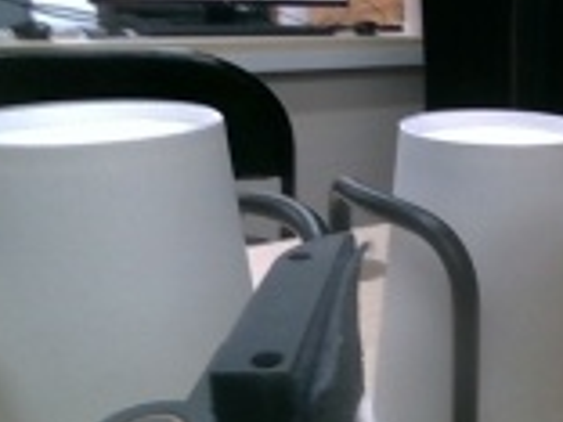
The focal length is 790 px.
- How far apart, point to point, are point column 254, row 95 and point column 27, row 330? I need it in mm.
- 846 mm.
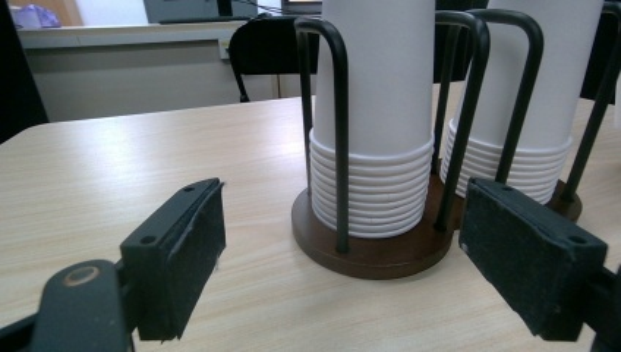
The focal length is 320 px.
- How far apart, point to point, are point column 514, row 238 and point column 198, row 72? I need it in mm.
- 1552 mm.
